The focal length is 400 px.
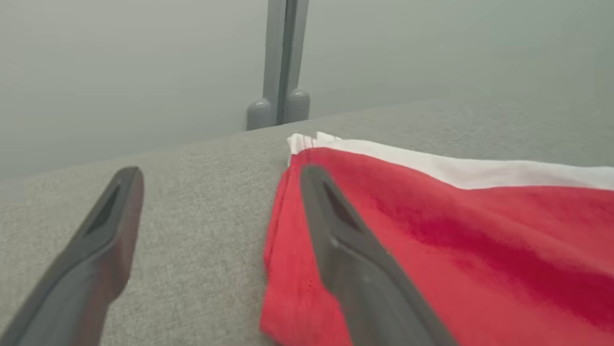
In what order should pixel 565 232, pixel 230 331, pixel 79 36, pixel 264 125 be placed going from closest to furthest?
pixel 230 331 < pixel 565 232 < pixel 79 36 < pixel 264 125

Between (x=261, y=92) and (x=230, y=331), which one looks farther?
(x=261, y=92)

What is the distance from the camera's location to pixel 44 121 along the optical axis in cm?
46.0

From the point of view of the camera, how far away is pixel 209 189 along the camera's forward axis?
0.241 m

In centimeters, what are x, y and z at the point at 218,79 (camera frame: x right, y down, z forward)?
(-12.6, -13.4, 55.7)

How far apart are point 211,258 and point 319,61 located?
50.1 centimetres

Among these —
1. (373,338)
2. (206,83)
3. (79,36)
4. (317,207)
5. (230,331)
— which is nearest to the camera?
(373,338)

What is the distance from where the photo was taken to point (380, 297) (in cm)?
7.2

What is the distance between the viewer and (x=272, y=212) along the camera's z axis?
0.226m

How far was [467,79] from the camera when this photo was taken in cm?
81.9

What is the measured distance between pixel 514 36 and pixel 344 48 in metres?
0.372

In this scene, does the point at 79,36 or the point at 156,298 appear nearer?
the point at 156,298

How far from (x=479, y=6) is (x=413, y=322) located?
77.5cm

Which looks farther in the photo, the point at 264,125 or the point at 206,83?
the point at 264,125

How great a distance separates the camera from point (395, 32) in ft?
2.210

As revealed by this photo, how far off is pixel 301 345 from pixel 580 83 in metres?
0.453

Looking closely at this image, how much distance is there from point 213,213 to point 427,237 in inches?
4.35

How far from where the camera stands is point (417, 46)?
713 mm

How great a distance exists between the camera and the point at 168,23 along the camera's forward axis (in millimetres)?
473

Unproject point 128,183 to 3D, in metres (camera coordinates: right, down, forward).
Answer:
(-0.042, 0.003, 0.089)

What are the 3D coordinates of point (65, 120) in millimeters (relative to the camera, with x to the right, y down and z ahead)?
(-315, -68, 472)

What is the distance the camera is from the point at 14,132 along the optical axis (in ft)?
1.465

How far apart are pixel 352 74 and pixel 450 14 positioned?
0.195 m
